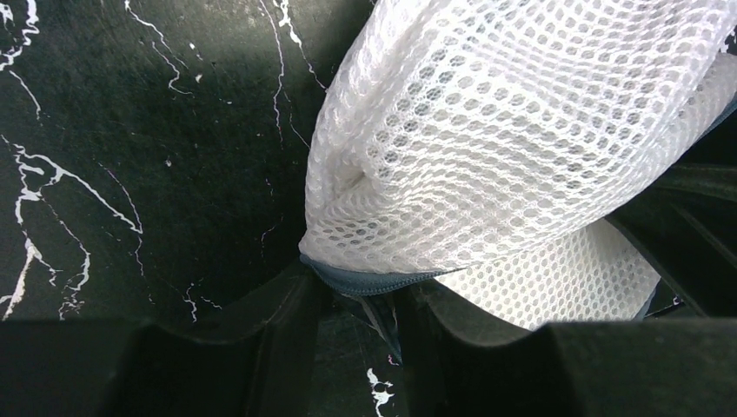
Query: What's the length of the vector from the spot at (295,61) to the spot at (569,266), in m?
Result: 0.133 m.
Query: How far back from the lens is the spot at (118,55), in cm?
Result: 10.9 cm.
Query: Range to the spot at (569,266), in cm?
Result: 15.4 cm.
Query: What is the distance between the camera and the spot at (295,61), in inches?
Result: 4.9 in.
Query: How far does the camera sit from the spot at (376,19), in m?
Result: 0.086 m.
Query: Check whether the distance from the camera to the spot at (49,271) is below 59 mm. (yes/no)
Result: No.
